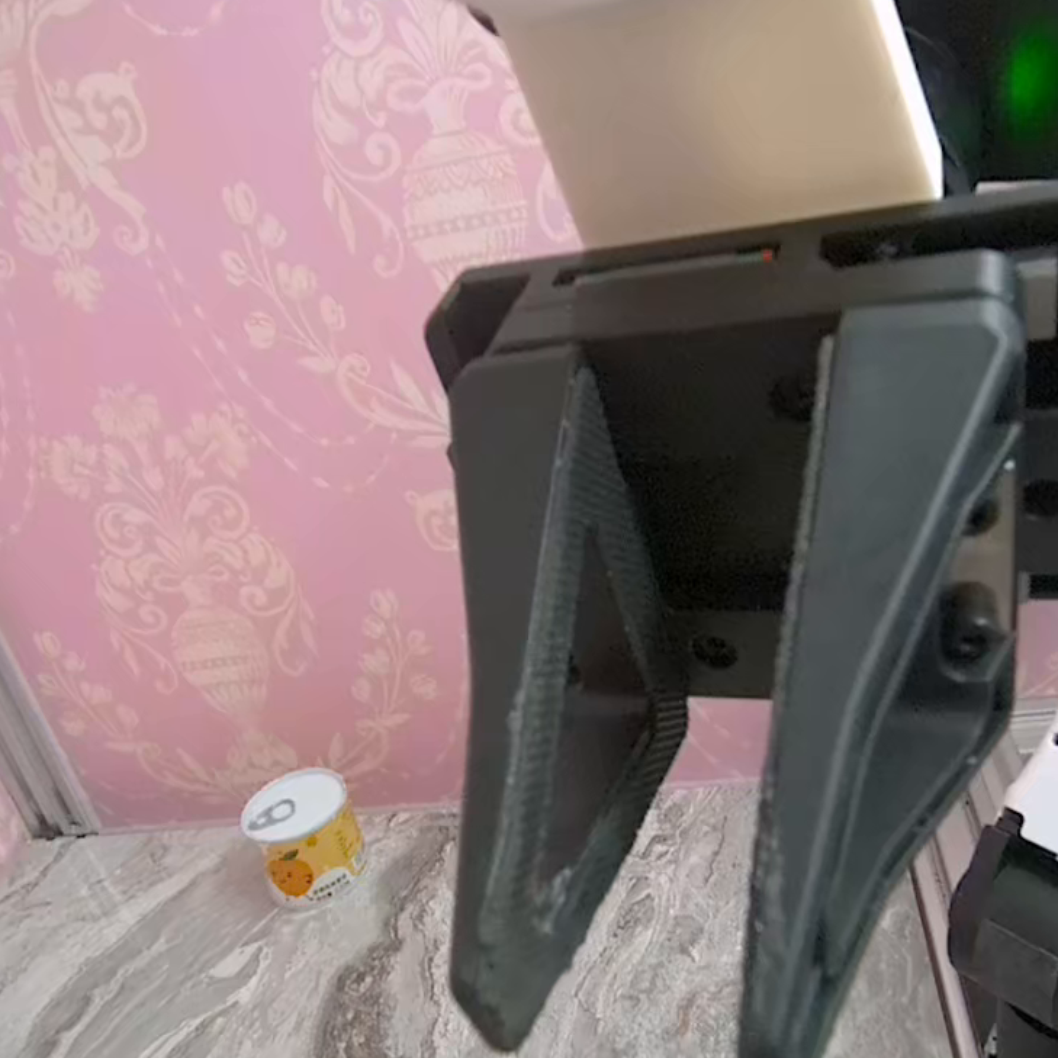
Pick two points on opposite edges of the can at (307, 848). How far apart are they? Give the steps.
True size ~ 8.7 cm
Edge pixels: (283, 776), (325, 898)
Apparent size = sqrt((325 - 283)**2 + (898 - 776)**2) = 129 px
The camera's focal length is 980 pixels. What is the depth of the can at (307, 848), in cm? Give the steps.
Distance = focal length * true size / apparent size = 980 * 8.7 / 129 = 66.1 cm
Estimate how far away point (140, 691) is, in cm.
82.7
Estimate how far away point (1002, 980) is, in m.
0.424
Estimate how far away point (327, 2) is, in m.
0.572
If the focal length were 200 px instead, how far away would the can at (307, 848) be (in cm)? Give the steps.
Distance = focal length * true size / apparent size = 200 * 8.7 / 129 = 13.5 cm
